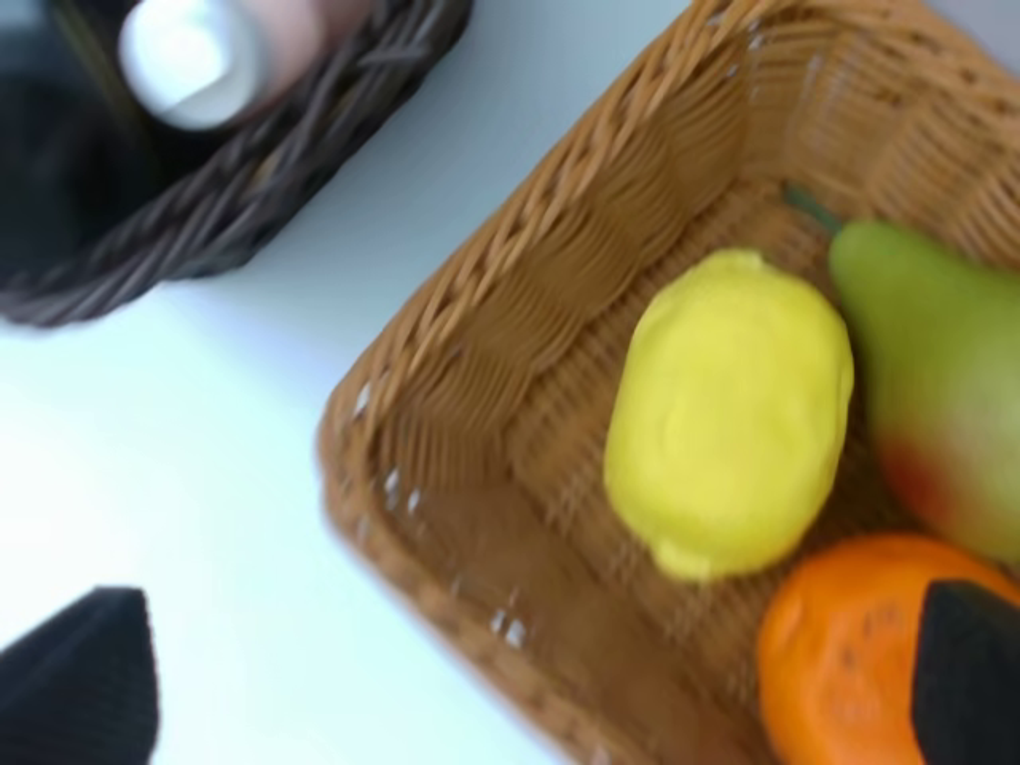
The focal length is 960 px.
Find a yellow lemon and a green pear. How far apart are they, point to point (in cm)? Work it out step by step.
Yellow lemon: pixel (727, 429), depth ≈ 22.5 cm
Green pear: pixel (933, 317), depth ≈ 22.8 cm
Offset in the image plane ≈ 5.5 cm
Depth offset = 22.8 − 22.5 = 0.3 cm
Total distance = √(offset in the image plane² + depth offset²) = √(5.5² + 0.3²) = 5.5 cm
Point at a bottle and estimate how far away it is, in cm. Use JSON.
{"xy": [203, 62], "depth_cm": 19.2}
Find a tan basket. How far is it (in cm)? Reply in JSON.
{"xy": [466, 426], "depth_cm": 27.1}
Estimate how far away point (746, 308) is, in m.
0.231
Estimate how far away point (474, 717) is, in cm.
30.1
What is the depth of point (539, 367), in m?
0.285
